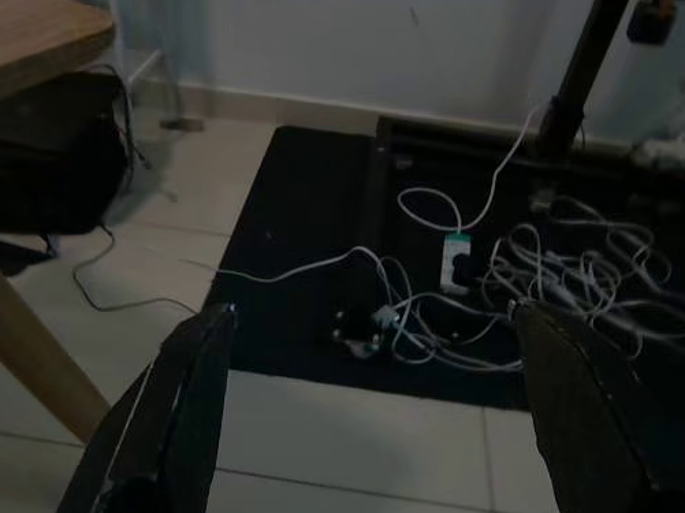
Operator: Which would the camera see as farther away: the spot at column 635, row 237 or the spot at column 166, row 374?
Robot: The spot at column 635, row 237
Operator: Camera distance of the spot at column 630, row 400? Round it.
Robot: 8 cm
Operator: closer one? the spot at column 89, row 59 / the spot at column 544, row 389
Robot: The spot at column 544, row 389
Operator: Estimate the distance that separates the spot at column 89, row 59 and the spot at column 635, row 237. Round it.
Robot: 131 cm
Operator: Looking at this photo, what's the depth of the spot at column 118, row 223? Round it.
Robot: 124 cm
